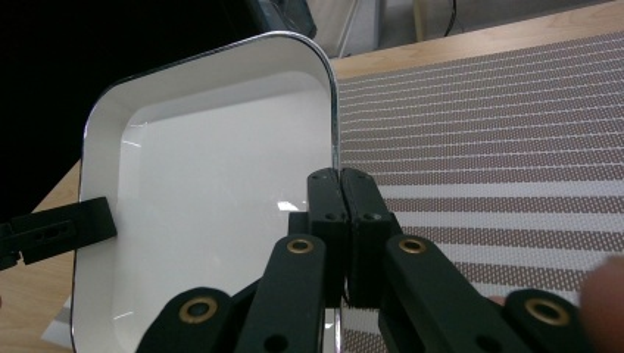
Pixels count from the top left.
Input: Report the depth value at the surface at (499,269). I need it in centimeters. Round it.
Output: ~17 cm
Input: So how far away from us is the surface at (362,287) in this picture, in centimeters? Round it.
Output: ~8 cm
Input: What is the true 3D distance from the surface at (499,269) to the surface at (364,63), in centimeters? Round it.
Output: ~26 cm
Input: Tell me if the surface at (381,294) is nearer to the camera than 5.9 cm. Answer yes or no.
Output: no
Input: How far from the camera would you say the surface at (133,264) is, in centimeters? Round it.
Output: ~17 cm
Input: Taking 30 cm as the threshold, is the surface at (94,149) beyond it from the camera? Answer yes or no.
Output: no
